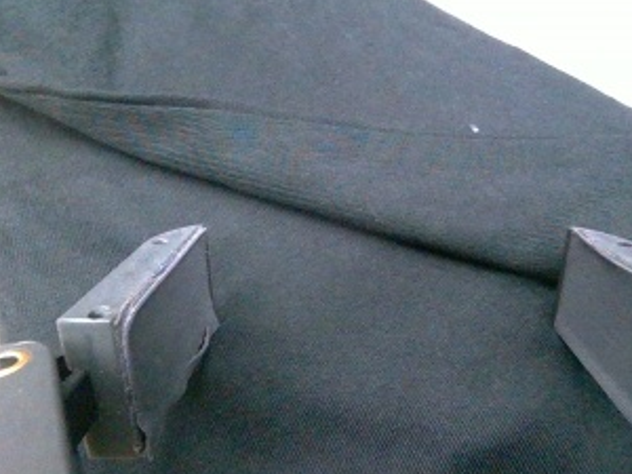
Please determine whether point (306,150) is closer to the camera than point (626,367).
Answer: No
Looking at this photo, what's the depth of point (458,222)?
Answer: Approx. 0.125 m
Give me the depth of point (453,453).
Answer: Approx. 0.097 m
Find the depth of point (93,432).
Answer: Approx. 0.071 m
I want to know how far point (422,144) is from the camera.
Answer: Approx. 0.144 m
